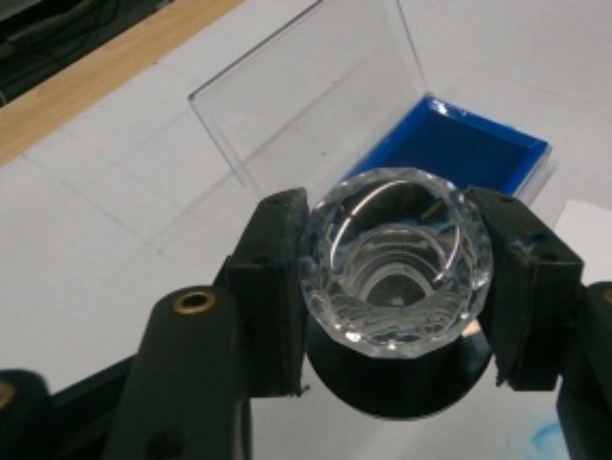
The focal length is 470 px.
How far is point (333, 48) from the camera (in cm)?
24.8
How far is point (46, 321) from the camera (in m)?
0.247
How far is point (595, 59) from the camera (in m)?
0.331
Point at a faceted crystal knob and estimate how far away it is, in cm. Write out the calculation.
Pixel: (396, 252)
Opposite edges: (396, 168), (396, 357)
Size in the image = 357 − 168 = 189 px
True size ≈ 4.1 cm
Distance = focal length × true size / size in the image = 470 × 4.1 / 189 = 10.2 cm
